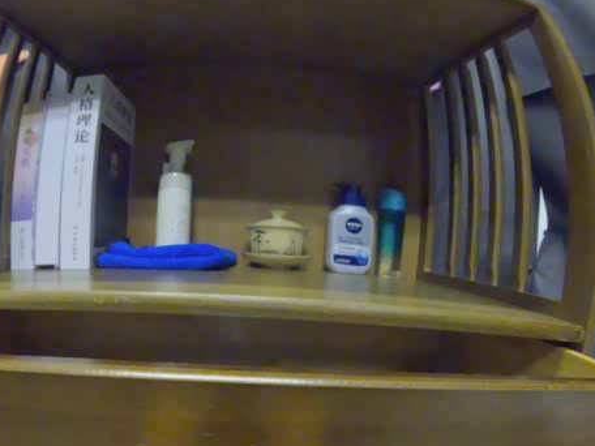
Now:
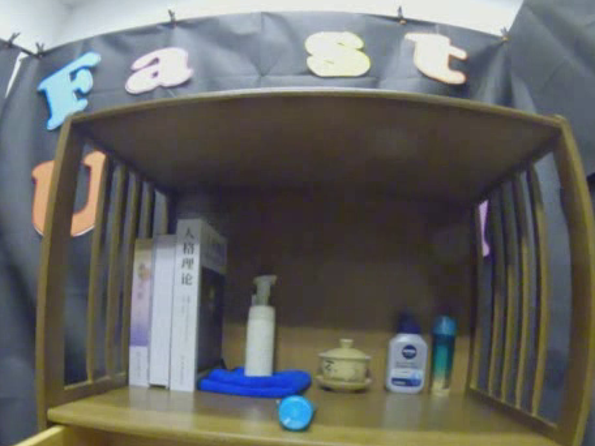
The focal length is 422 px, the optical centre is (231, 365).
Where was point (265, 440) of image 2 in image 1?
[182, 296]
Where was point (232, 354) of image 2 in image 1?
[140, 231]
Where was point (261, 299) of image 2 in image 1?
[175, 166]
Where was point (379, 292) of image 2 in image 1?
[314, 174]
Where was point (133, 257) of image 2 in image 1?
[19, 122]
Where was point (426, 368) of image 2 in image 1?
[372, 245]
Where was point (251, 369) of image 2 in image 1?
[162, 241]
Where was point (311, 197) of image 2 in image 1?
[234, 67]
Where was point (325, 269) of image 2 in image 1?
[249, 139]
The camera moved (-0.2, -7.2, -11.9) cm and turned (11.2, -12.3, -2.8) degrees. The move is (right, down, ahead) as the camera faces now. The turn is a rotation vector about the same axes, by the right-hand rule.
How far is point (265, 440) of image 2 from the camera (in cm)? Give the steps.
In image 1: (182, 296)
Lens distortion: too large to triangulate
Depth by eye ≈ 36.4 cm
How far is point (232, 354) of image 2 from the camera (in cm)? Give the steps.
In image 1: (140, 231)
Lens distortion: too large to triangulate
Depth by eye ≈ 71.6 cm
